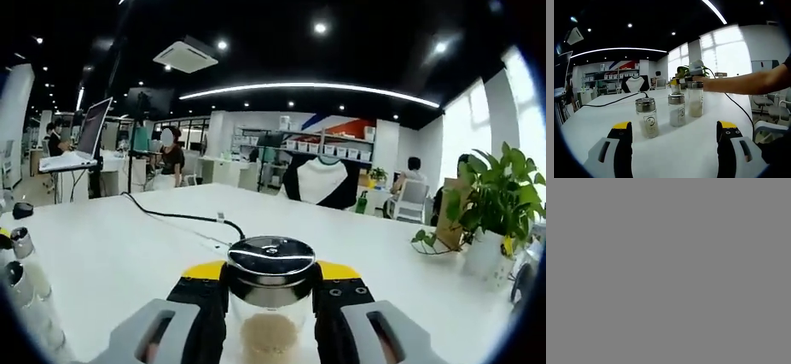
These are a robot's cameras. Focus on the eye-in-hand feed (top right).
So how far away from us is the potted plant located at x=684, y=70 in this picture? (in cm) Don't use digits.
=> one hundred two centimetres
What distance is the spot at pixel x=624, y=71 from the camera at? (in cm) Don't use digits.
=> four hundred six centimetres
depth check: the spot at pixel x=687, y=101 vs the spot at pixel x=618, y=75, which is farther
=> the spot at pixel x=618, y=75
